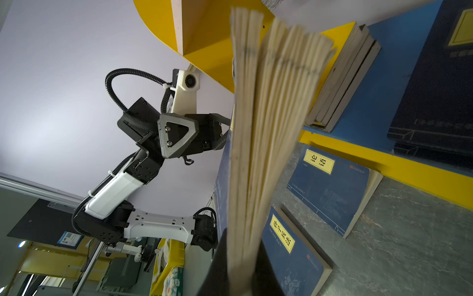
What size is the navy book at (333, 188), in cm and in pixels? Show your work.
Physical size: about 17.8 cm
Edges: (296, 166), (364, 207)
Size in the image = sqrt((364 - 296)^2 + (207 - 166)^2) = 79 px
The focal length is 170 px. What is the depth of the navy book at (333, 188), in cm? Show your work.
Distance = focal length * physical size / size in the image = 170 * 17.8 / 79 = 38.3 cm
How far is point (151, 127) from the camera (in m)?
0.308
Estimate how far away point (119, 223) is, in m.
0.432
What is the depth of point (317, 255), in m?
0.329
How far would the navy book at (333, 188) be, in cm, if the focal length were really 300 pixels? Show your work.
Distance = focal length * physical size / size in the image = 300 * 17.8 / 79 = 67.6 cm
